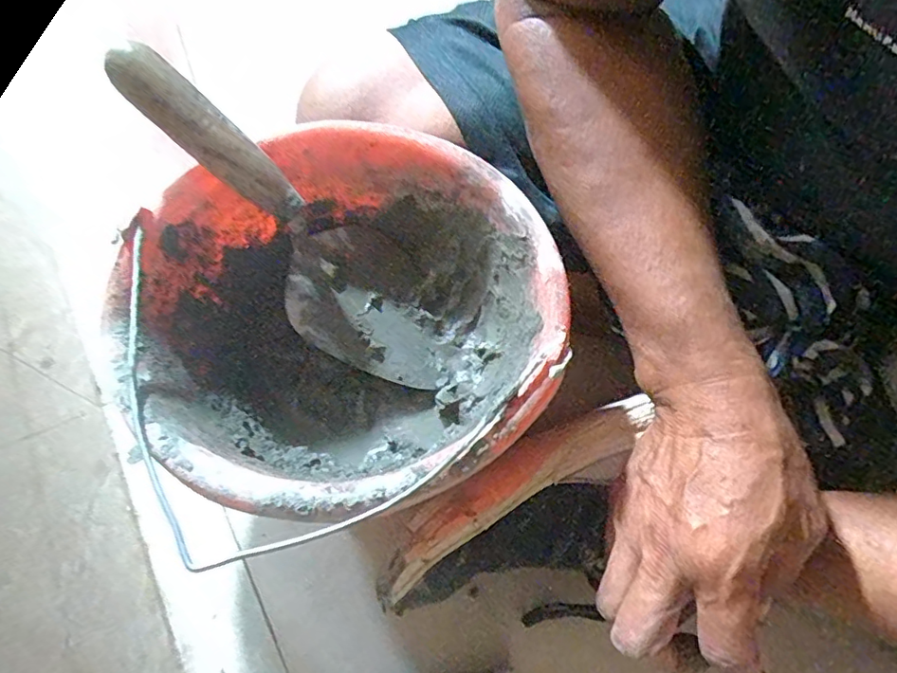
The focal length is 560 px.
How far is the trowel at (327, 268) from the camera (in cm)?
35.5
